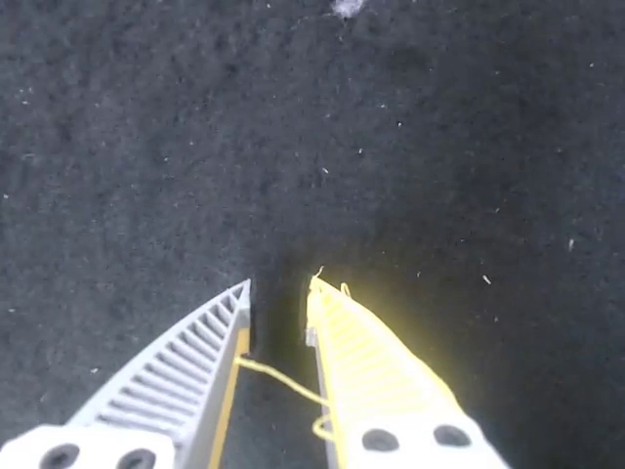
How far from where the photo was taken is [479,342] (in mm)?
129

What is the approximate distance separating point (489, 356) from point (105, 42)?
0.480ft

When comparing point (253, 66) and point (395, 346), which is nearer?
point (395, 346)

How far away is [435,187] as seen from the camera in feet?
0.430

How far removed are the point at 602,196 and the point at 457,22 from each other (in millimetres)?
66

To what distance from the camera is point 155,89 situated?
0.440 ft

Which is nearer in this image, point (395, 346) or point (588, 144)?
point (395, 346)

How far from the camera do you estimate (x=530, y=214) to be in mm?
130

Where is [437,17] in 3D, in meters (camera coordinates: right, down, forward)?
(0.039, -0.062, 0.131)

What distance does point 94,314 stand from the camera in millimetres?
132

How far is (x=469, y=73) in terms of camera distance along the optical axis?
13.2cm

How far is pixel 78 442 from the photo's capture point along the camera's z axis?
0.068 metres

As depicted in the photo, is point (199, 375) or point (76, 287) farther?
point (76, 287)

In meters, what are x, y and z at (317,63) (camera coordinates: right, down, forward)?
(0.004, -0.050, 0.133)

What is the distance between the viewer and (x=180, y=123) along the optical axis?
134 mm

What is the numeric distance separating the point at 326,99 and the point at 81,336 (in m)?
0.101

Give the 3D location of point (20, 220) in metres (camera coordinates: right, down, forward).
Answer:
(-0.085, -0.002, 0.134)

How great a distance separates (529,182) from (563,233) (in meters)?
0.018

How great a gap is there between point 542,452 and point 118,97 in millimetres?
162

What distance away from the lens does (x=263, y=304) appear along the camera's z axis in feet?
0.430

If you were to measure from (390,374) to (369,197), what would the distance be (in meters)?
0.058
